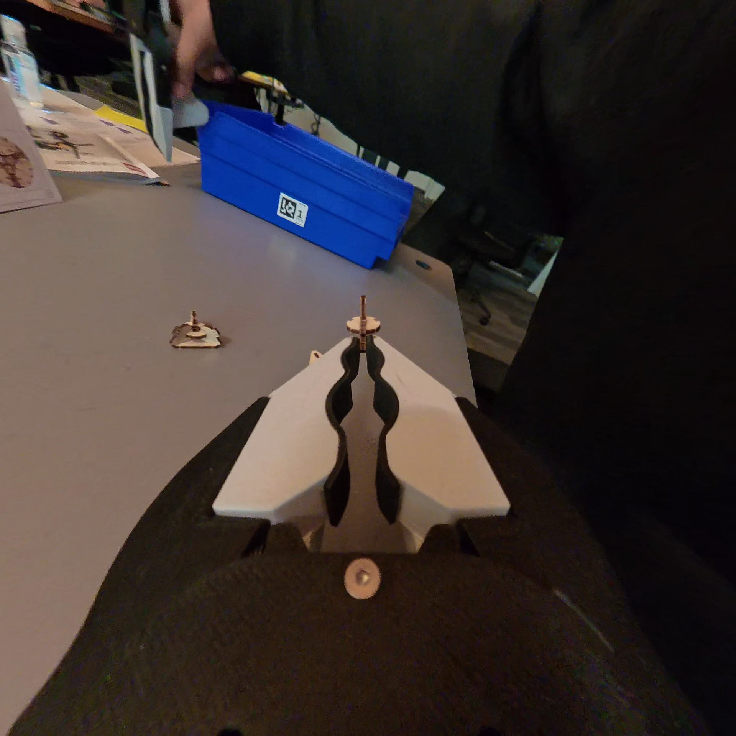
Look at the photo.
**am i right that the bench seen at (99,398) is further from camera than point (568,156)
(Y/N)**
N

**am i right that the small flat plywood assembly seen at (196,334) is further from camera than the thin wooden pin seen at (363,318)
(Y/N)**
Y

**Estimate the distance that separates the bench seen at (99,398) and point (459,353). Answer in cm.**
33.2cm

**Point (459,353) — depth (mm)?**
374mm

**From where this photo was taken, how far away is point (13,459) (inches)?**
5.4in

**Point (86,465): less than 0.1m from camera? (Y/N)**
N

